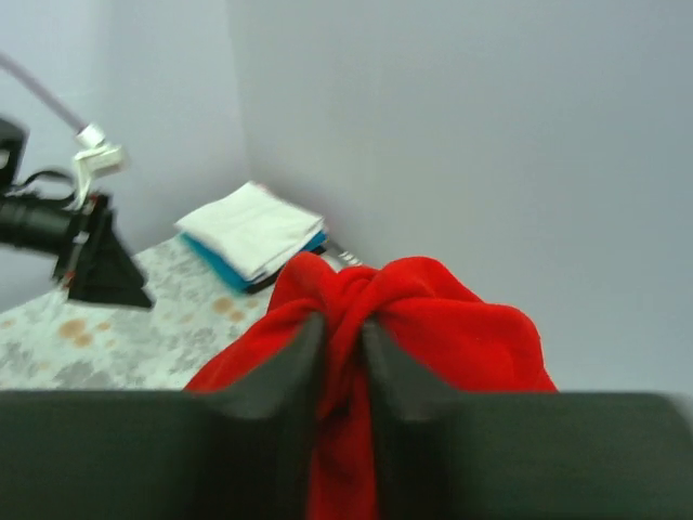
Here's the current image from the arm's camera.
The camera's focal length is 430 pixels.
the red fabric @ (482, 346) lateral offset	Right: 44 millimeters
